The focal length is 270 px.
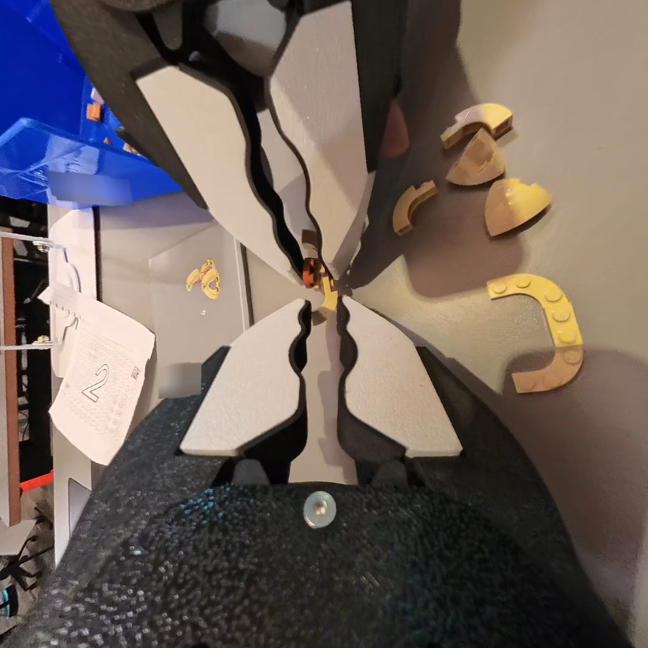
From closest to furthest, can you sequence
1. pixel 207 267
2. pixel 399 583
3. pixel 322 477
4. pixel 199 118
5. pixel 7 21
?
pixel 399 583
pixel 199 118
pixel 322 477
pixel 207 267
pixel 7 21

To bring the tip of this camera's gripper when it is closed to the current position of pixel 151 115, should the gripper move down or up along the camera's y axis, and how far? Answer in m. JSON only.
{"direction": "up", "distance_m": 0.056}

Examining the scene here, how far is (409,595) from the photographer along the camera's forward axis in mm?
40

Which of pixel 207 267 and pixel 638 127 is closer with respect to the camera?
pixel 638 127

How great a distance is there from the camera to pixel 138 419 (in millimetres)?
283

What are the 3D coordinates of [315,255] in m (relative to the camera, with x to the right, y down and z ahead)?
(-0.005, -0.039, 0.156)

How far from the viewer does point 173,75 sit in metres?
0.08

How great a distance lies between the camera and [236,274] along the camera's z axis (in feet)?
0.66

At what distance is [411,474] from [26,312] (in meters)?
1.77

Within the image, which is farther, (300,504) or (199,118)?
(199,118)

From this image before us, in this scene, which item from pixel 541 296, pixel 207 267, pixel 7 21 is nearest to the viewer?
pixel 541 296

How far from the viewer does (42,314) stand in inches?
48.98

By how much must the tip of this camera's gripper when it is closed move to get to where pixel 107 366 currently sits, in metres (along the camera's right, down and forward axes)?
(-0.242, 0.059, 0.162)

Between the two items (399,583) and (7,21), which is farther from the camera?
(7,21)

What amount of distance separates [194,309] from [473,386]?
0.21 meters

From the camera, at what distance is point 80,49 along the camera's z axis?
7.7 cm

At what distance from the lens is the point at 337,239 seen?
114 mm

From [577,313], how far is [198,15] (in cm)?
16.1

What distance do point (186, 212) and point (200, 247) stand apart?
42 millimetres

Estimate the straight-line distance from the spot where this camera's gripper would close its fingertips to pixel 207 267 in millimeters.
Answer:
124

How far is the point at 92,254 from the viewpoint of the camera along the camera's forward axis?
0.33m

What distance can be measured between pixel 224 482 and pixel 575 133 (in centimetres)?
16.7

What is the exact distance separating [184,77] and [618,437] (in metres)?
0.19

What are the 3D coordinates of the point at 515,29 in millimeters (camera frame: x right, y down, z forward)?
(80, -124, 114)

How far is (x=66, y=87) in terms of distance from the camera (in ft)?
1.08

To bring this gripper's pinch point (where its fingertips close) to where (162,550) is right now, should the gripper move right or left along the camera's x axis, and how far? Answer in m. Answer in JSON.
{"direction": "left", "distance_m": 0.025}

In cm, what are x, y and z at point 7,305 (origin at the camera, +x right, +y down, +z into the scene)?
(-128.2, -7.6, 110.2)
